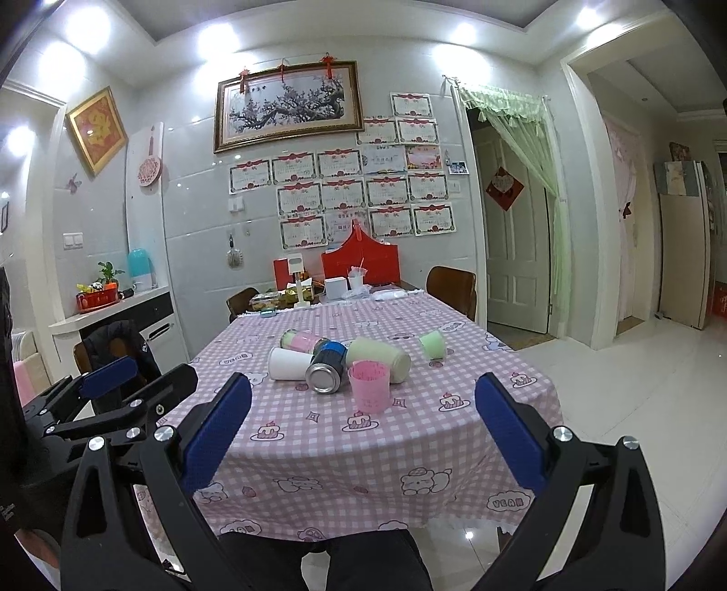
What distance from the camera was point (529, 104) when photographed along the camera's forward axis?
1581 mm

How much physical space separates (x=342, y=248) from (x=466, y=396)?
116.1cm

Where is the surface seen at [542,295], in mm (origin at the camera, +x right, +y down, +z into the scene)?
(1632, -6, 2162)

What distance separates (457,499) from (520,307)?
2432 mm

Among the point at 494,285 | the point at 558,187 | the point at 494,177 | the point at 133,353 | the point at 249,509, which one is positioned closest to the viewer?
the point at 249,509

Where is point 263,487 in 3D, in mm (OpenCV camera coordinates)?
(-152, 296, 342)

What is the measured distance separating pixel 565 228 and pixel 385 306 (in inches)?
73.84

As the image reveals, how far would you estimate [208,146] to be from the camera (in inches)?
56.92

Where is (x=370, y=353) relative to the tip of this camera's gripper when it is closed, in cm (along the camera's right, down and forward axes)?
(1.5, 6.6, 37.2)

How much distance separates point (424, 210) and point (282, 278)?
0.96m

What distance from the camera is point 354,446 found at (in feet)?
1.14

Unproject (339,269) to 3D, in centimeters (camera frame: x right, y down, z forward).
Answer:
(-11.7, -14.2, 149.6)

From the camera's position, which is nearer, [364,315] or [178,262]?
[364,315]

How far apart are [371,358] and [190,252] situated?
5.272 feet

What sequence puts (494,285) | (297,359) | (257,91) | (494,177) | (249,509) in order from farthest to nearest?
(494,285), (494,177), (257,91), (297,359), (249,509)

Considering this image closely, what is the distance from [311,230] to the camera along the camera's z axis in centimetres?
164.1

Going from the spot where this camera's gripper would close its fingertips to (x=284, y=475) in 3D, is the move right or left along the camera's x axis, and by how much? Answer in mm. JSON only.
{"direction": "left", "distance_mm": 116}

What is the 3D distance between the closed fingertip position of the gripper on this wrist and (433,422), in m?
0.31

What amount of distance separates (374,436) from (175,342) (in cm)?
172.3

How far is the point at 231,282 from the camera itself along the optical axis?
1639 mm

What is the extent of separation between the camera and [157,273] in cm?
152.5

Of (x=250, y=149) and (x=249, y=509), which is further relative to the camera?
(x=250, y=149)

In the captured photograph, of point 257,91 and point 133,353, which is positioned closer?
point 133,353

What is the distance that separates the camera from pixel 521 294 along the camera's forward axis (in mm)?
2354

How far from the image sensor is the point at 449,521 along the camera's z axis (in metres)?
0.39

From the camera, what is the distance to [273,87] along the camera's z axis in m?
1.41

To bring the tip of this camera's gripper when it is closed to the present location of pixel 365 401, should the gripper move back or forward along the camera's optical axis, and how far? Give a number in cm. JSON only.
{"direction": "forward", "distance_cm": 28.4}
